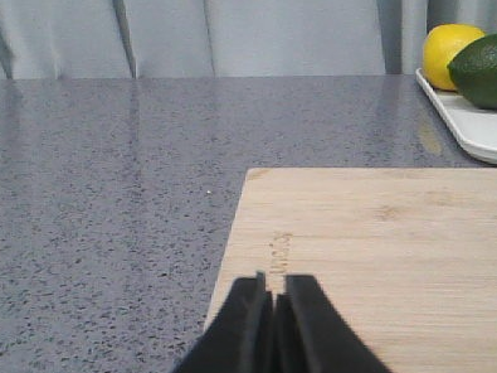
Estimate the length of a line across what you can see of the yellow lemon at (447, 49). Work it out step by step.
Physical size ≈ 6.2 cm
Edges: (430, 83), (461, 24)
Apparent size = √((461 − 430)² + (83 − 24)²) = 67 px
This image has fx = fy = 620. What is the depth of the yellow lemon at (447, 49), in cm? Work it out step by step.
Distance = focal length × physical size ÷ apparent size = 620 × 6.2 ÷ 67 = 57.4 cm
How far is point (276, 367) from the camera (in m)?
0.113
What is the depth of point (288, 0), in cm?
65.7
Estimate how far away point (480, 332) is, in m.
0.230
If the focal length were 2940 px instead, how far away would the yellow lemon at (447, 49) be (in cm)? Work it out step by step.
Distance = focal length × physical size ÷ apparent size = 2940 × 6.2 ÷ 67 = 272.1 cm
